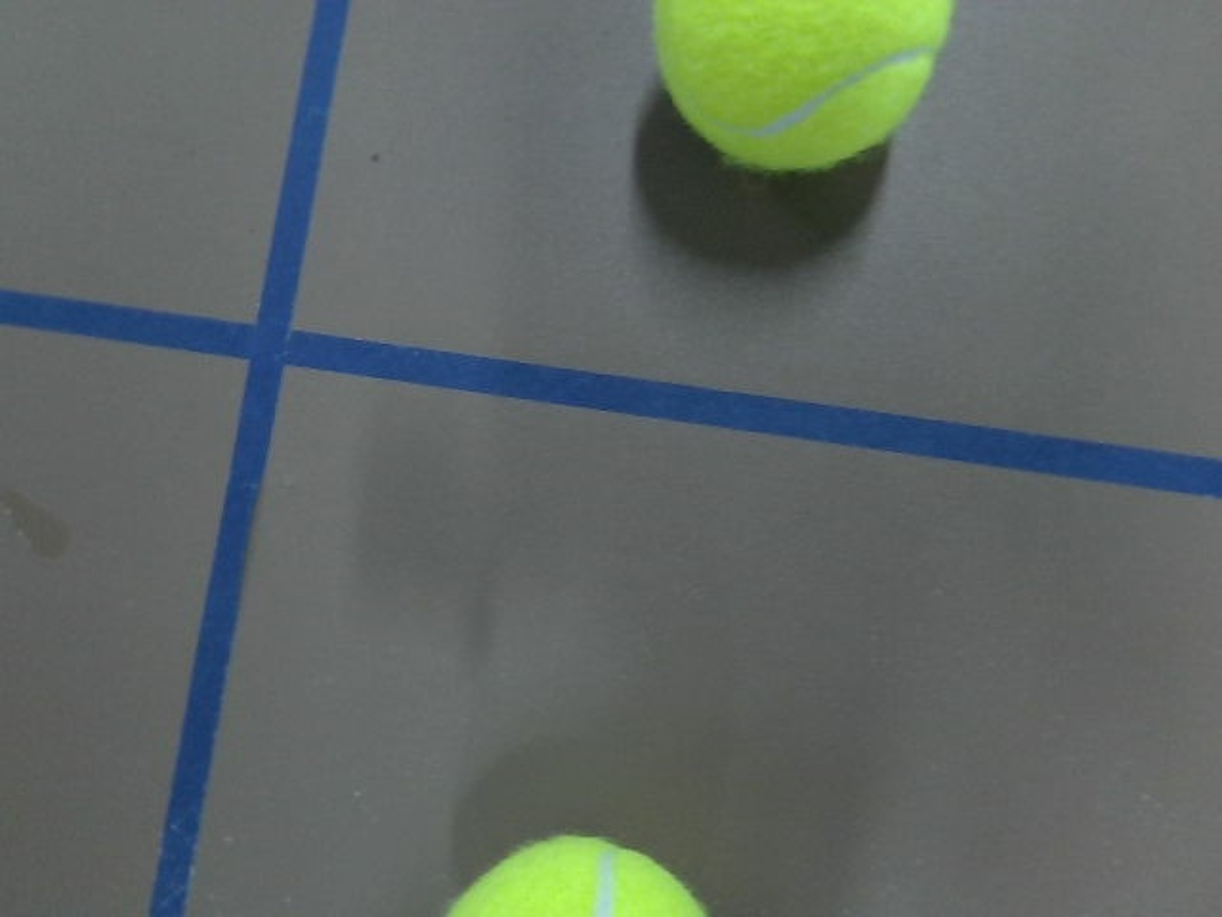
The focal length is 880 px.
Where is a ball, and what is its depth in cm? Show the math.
Location: (791, 85)
Edges: (667, 85), (925, 85)
Size in the image = 925 - 667 = 258 px
True size ≈ 5.9 cm
Distance from the camera = focal length × true size / size in the image = 880 × 5.9 / 258 = 20.1 cm
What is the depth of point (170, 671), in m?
0.245
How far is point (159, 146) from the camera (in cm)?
25.7
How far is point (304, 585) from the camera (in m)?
0.244
